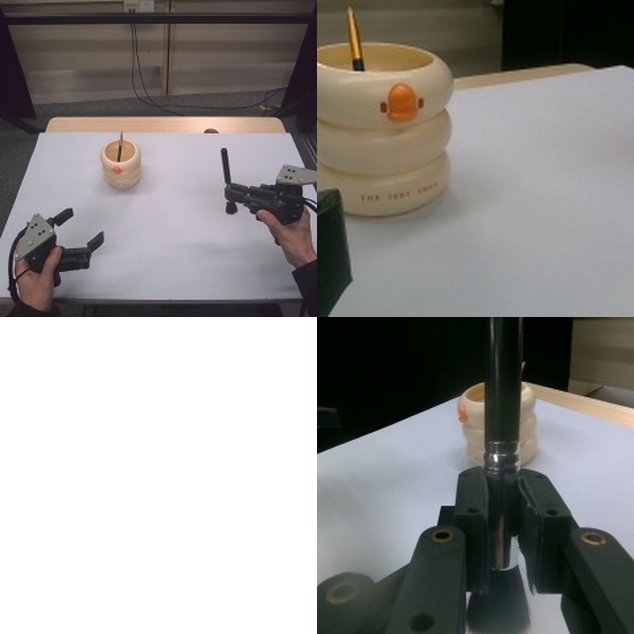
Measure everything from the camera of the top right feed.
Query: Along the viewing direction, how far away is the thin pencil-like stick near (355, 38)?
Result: 29.4cm from the camera.
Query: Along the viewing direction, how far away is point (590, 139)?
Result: 42.1cm from the camera.
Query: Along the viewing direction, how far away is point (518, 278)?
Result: 23.6cm from the camera.
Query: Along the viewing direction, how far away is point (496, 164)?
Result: 36.1cm from the camera.
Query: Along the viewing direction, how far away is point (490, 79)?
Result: 65.7cm from the camera.
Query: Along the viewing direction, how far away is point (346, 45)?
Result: 30.0cm from the camera.
